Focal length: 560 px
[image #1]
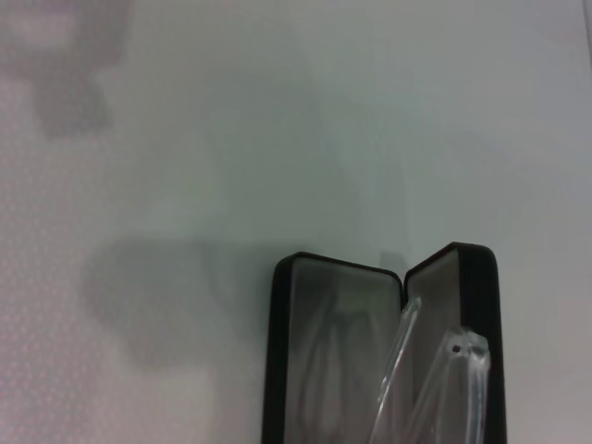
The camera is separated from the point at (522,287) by 326mm.
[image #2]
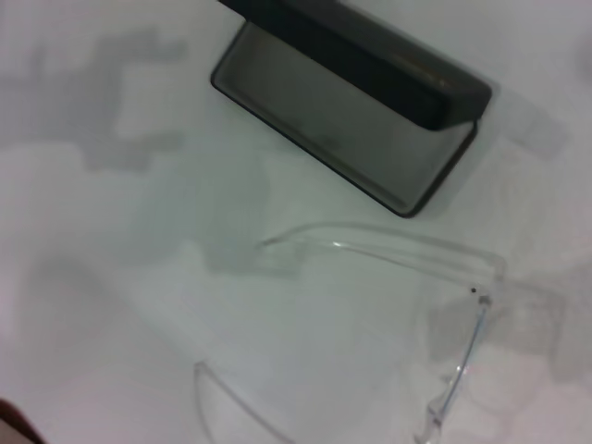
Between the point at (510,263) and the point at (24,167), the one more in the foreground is the point at (510,263).
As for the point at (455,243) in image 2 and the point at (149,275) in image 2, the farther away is the point at (149,275) in image 2.
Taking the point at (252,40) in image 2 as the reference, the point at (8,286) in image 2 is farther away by 66mm.
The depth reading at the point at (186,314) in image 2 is 376mm.
